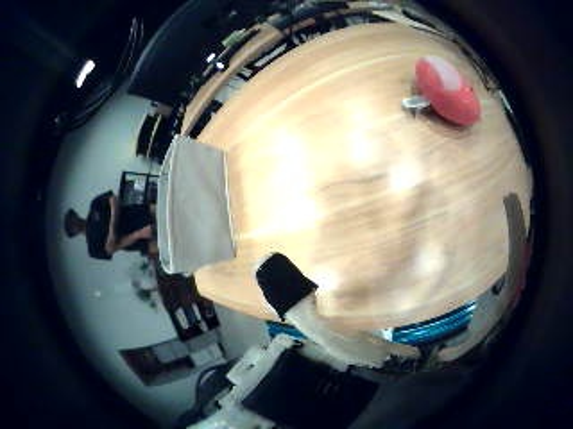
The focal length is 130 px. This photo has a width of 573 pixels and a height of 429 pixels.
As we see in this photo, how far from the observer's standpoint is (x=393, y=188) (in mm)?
153

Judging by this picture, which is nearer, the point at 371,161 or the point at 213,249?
the point at 371,161

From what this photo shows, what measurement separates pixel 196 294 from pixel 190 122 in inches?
92.11

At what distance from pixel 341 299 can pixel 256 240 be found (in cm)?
20.2

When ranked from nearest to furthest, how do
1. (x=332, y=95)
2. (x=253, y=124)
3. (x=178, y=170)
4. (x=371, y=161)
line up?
1. (x=371, y=161)
2. (x=332, y=95)
3. (x=178, y=170)
4. (x=253, y=124)

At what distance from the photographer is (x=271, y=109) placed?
28.6cm

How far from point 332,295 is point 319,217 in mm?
135

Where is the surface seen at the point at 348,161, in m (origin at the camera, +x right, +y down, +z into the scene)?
(0.100, -0.077, 0.190)

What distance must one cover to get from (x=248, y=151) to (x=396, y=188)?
32.7 cm

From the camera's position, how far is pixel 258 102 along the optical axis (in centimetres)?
31.5

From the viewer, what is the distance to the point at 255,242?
0.292 meters

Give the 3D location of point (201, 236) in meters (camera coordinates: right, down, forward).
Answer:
(-0.180, 0.056, 0.261)

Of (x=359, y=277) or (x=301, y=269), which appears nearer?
(x=359, y=277)

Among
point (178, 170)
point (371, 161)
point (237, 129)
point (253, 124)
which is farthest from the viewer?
point (237, 129)

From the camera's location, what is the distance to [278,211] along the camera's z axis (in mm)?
260

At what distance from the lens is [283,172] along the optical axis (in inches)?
10.10

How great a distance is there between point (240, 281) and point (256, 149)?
34.0 cm

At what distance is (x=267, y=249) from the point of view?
0.271 metres

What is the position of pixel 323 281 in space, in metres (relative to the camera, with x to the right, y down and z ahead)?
(0.065, 0.118, 0.203)

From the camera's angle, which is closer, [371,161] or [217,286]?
[371,161]

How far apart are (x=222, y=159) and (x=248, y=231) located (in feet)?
0.755

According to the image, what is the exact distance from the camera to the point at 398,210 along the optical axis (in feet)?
0.487

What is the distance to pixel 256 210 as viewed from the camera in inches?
11.51
